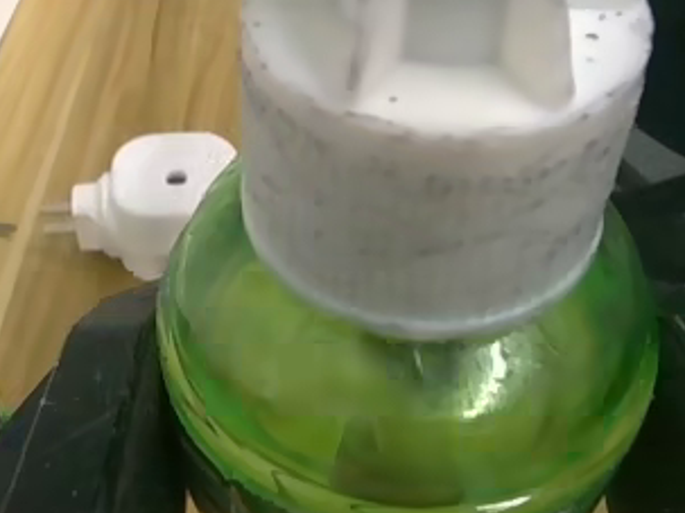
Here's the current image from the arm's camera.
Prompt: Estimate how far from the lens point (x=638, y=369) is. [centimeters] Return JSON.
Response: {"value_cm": 7.0}

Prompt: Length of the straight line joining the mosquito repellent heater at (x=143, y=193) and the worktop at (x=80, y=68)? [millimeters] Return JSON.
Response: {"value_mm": 160}

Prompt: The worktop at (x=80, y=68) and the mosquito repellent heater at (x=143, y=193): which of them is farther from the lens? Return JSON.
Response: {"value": "worktop"}

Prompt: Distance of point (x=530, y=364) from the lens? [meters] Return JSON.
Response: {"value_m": 0.063}

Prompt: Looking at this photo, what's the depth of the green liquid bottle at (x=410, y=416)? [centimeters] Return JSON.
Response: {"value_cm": 6.1}

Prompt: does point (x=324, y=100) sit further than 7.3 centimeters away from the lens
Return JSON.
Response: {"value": false}

